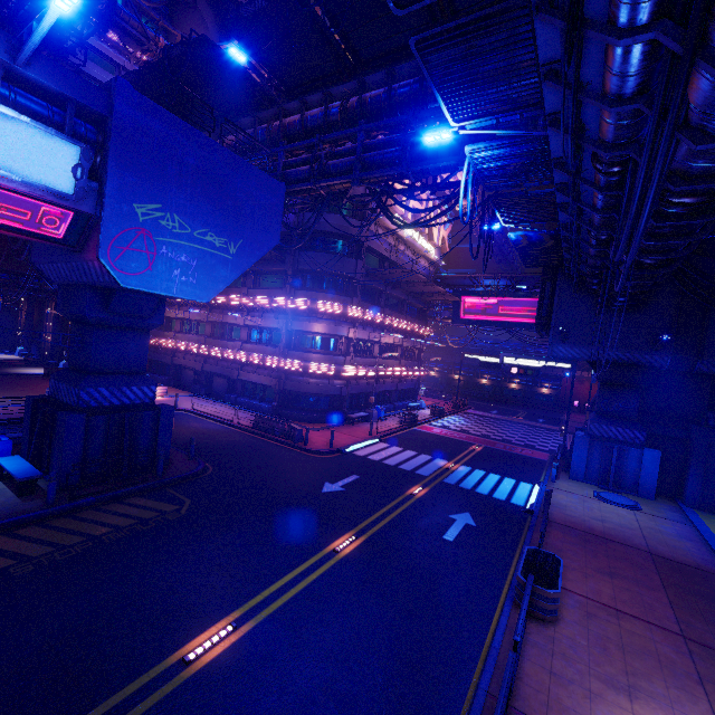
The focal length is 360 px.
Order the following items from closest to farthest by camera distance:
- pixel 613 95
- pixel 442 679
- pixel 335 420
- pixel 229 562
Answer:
pixel 613 95 → pixel 442 679 → pixel 229 562 → pixel 335 420

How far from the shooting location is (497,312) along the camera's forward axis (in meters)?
42.9

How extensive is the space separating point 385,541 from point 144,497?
9042 mm

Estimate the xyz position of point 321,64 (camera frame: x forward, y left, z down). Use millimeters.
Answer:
(16422, 1668, -13471)

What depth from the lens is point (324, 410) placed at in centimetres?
2852

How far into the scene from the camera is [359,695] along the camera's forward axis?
679 cm

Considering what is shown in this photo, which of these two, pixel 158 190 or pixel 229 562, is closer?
pixel 229 562

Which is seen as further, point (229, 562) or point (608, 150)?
point (229, 562)

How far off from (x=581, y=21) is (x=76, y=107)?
12559mm

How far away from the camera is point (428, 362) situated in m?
71.6

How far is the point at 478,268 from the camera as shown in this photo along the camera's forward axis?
78.6 metres

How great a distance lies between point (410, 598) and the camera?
31.6ft

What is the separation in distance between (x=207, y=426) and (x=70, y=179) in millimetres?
17050

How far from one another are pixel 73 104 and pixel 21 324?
5030 centimetres

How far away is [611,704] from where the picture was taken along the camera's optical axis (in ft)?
23.1

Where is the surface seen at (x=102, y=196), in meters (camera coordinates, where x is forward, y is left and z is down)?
(10.84, 7.74, -4.90)

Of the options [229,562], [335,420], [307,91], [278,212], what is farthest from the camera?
[335,420]

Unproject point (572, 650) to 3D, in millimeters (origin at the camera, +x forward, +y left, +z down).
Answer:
(8258, -4968, 6774)

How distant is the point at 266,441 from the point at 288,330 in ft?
30.5

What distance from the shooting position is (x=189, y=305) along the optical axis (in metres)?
35.4

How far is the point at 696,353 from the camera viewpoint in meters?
19.5

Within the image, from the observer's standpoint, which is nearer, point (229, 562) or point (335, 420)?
point (229, 562)

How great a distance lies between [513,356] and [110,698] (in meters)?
28.2
